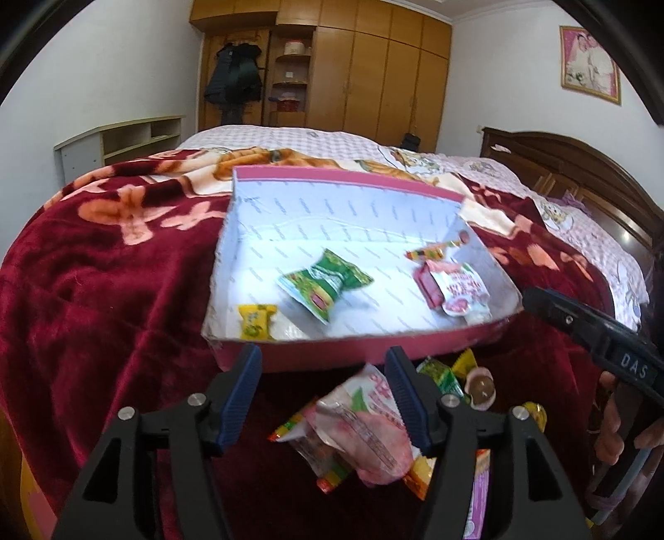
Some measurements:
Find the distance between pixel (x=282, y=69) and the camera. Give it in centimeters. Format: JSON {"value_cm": 226.0}
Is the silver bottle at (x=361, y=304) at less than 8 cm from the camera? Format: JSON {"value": null}
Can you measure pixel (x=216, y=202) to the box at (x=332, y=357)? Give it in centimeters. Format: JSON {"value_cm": 29.0}
